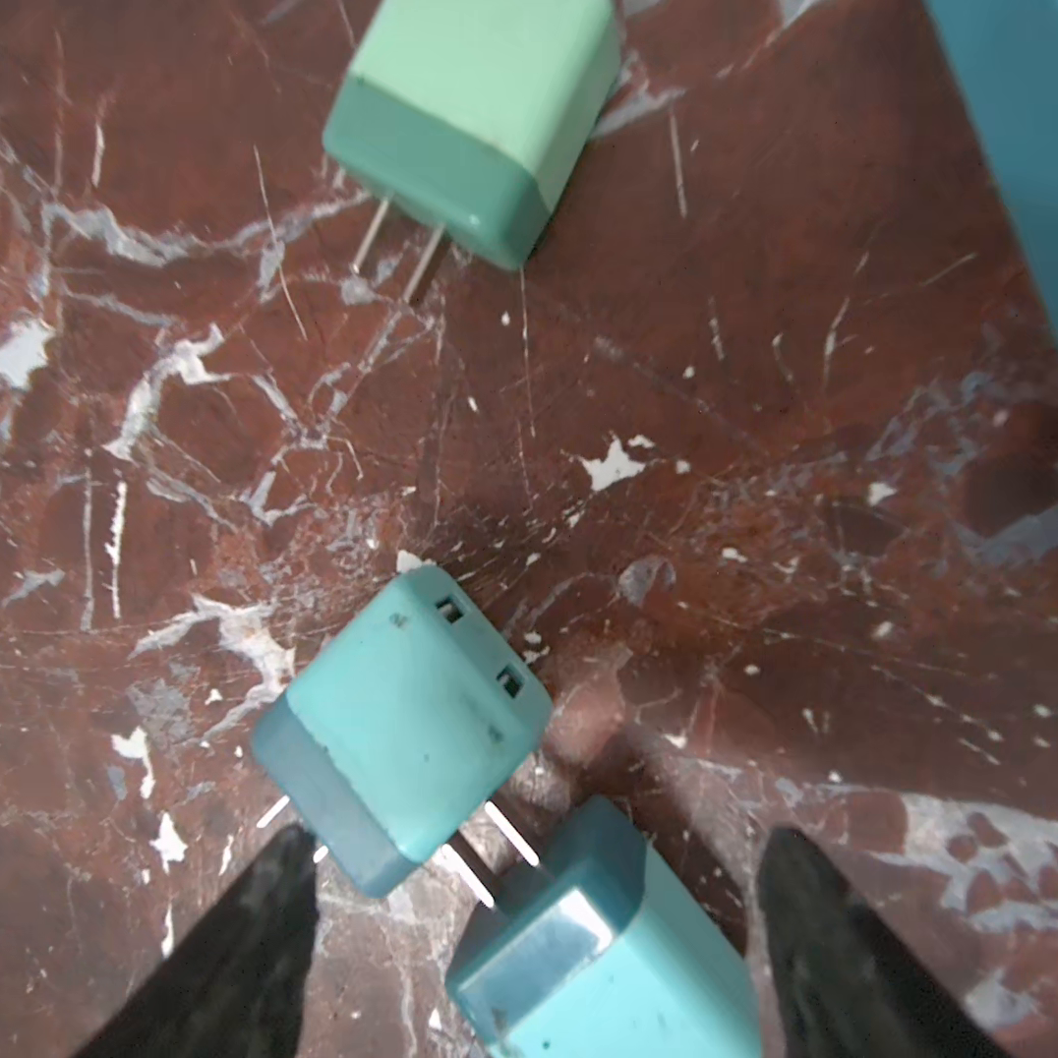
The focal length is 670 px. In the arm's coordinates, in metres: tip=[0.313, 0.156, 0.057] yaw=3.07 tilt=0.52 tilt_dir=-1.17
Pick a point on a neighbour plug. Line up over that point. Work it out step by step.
Neighbour plug: pixel (418, 733)
Going straight down, the gripper lands at: (581, 726)
Offset right in the image ~ -0.027 m
Offset up in the image ~ 0.006 m
Image right, in the arm's axes = (cos(yaw), sin(yaw)) = (cos(3.07), sin(3.07)) = (-0.997, 0.072)
Image up, in the arm's axes = (-sin(yaw), cos(yaw)) = (-0.072, -0.997)
Move = offset right * image right + offset up * image up = -0.027 * (-0.997, 0.072) + 0.006 * (-0.072, -0.997) = (0.026, -0.008) m
Target = tip + move = (0.313, 0.156) + (0.026, -0.008) = (0.339, 0.148) m
Length of the move = sqrt(0.026**2 + (-0.008)**2) = 0.027 m
Lined up before moving (within 0.02 m)? 0.027 >= 0.02, so no
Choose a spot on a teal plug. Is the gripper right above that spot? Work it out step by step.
Teal plug: pixel (607, 967)
Going straight down, the gripper lands at: (581, 726)
Offset right in the image ~ 0.009 m
Offset up in the image ~ -0.029 m
Image right, in the arm's axes = (cos(yaw), sin(yaw)) = (cos(3.07), sin(3.07)) = (-0.997, 0.072)
Image up, in the arm's axes = (-sin(yaw), cos(yaw)) = (-0.072, -0.997)
Move = offset right * image right + offset up * image up = 0.009 * (-0.997, 0.072) + (-0.029) * (-0.072, -0.997) = (-0.007, 0.030) m
Target = tip + move = (0.313, 0.156) + (-0.007, 0.030) = (0.306, 0.186) m
Length of the move = sqrt((-0.007)**2 + 0.030**2) = 0.031 m
Lined up (within 0.02 m)? 0.031 >= 0.02, so no
